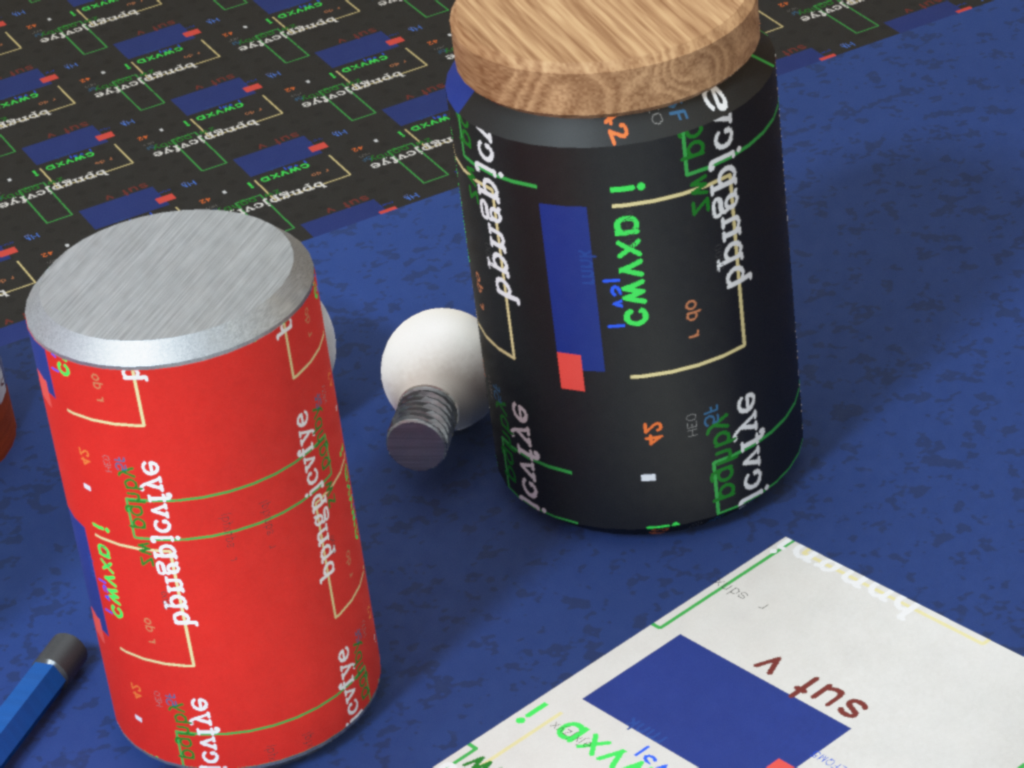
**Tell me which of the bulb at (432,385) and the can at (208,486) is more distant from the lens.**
It would be the bulb.

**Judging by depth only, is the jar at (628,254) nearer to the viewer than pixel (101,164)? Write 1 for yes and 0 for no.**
1

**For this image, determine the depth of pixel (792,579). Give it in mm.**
Estimated at 794 mm.

